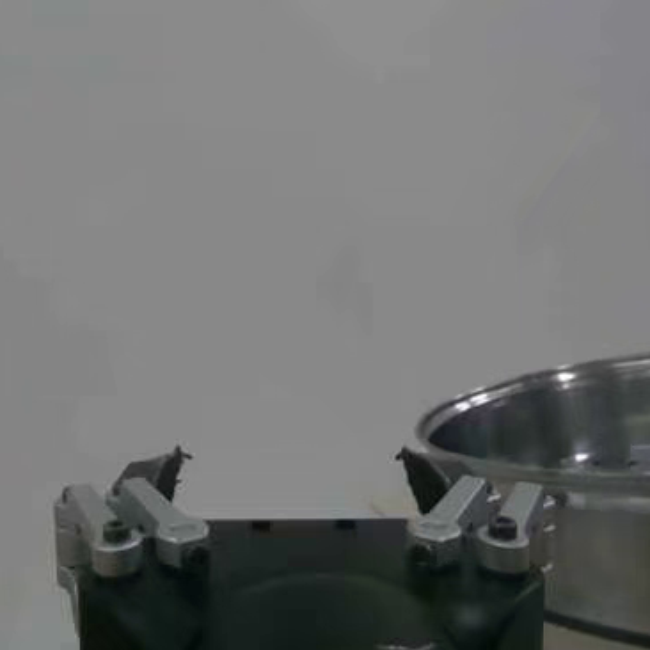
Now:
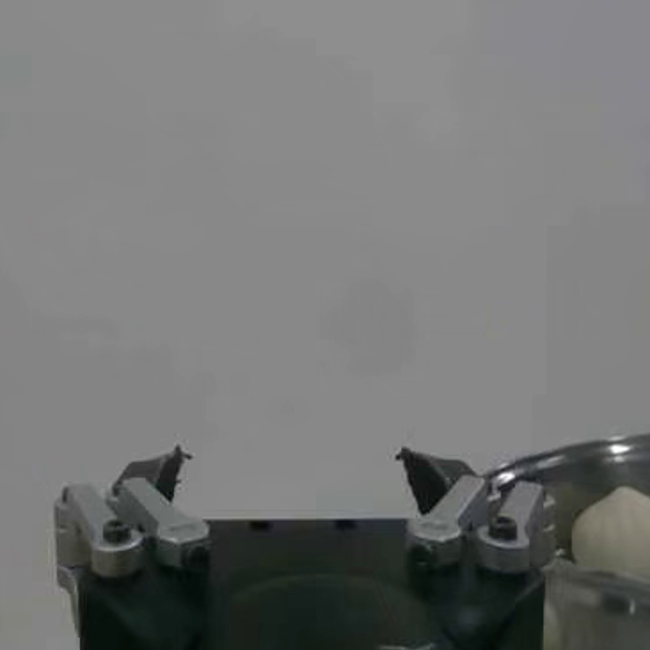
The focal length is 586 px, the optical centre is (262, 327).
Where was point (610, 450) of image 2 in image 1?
[558, 378]
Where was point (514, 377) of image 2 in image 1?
[469, 319]
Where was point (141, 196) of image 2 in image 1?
[94, 150]
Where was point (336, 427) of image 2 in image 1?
[300, 375]
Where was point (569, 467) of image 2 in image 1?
[522, 396]
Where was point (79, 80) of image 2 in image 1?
[22, 30]
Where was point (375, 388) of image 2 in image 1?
[337, 335]
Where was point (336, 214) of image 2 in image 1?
[293, 163]
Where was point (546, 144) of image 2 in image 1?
[496, 89]
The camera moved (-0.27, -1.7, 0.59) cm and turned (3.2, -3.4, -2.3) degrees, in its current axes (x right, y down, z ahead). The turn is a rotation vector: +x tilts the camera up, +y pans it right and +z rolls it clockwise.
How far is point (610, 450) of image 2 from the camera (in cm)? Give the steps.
In image 1: (558, 378)
Lens distortion: small
With the camera's turn undone = (558, 378) rotated by (-3.2, 3.4, 2.3) degrees = (602, 426)
Shift in y = 426 - 450 = -24 px
Pixels from centre = 426 - 327 = 99 px
Depth = (focal length × move down - pixels from centre × move ahead) / shift = (586 × (-1.7) - 99 × 0.59) / (-24) = (-996.2 - 58.41) / (-24) = -1054.61 / (-24) = 43.9 cm
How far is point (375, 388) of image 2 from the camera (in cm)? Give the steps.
In image 1: (337, 335)
Lens distortion: small
With the camera's turn undone = (337, 335) rotated by (-3.2, 3.4, 2.3) degrees = (372, 372)
Shift in y = 372 - 388 = -16 px
Pixels from centre = 372 - 327 = 45 px
Depth = (focal length × move down - pixels from centre × move ahead) / shift = (586 × (-1.7) - 45 × 0.59) / (-16) = (-996.2 - 26.55) / (-16) = -1022.75 / (-16) = 63.9 cm
